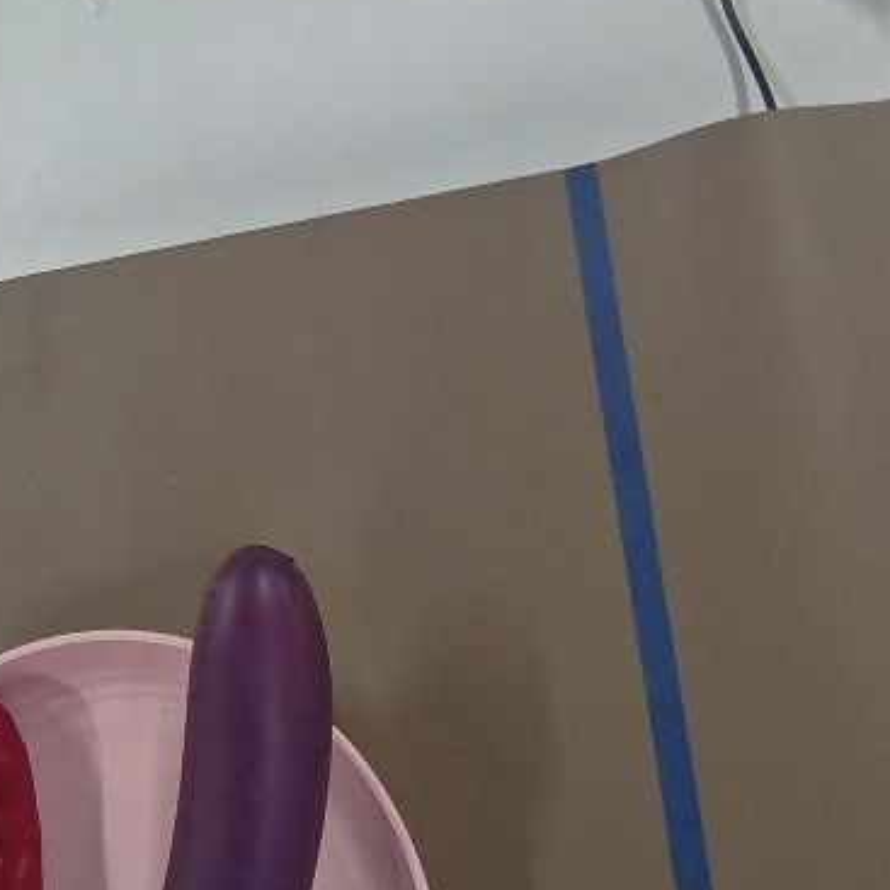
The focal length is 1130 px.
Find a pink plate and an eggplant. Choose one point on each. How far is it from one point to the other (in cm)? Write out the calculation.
Pink plate: pixel (95, 699), depth ~ 35.9 cm
Eggplant: pixel (258, 702), depth ~ 28.9 cm
Offset across the image ~ 6.2 cm
Depth offset = 35.9 - 28.9 = 7.0 cm
Straight-line distance = sqrt(offset across the image**2 + depth offset**2) = sqrt(6.2**2 + 7.0**2) = 9.4 cm
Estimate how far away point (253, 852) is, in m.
0.286
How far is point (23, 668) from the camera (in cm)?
35.0
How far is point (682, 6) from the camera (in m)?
0.453
